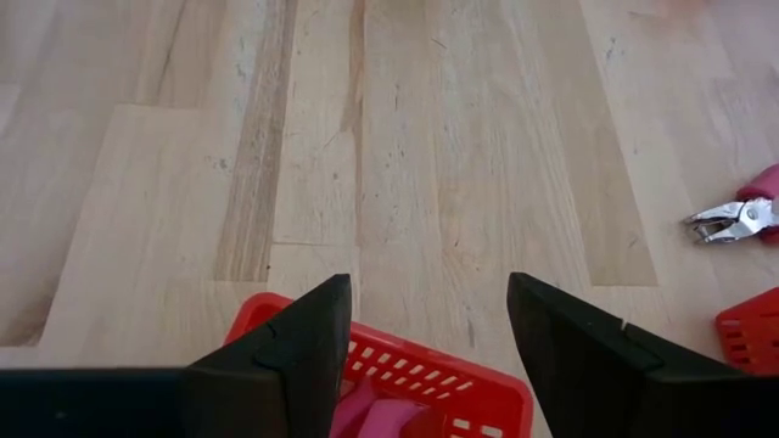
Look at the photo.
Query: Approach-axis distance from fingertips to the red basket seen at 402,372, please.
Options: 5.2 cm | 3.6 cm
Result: 3.6 cm
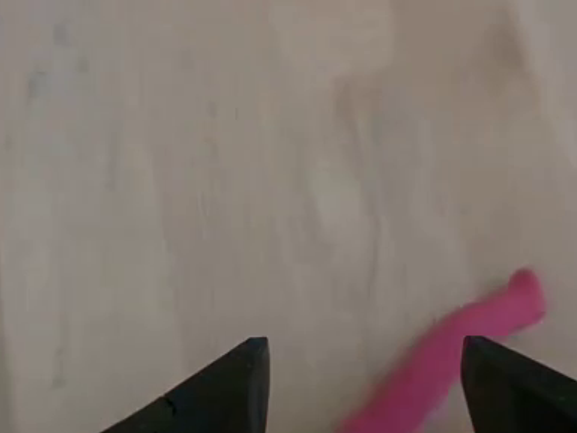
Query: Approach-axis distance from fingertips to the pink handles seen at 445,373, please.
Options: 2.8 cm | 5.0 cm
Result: 2.8 cm
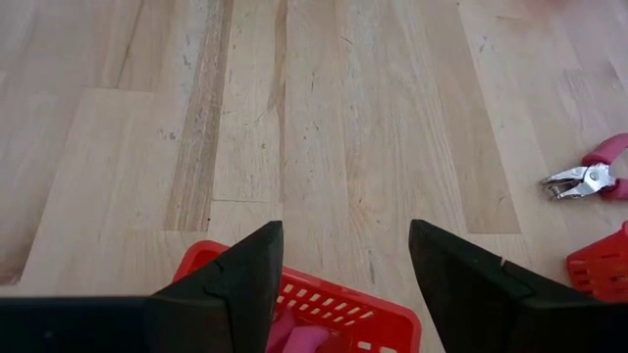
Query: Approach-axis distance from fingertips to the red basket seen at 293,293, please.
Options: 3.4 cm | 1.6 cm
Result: 3.4 cm
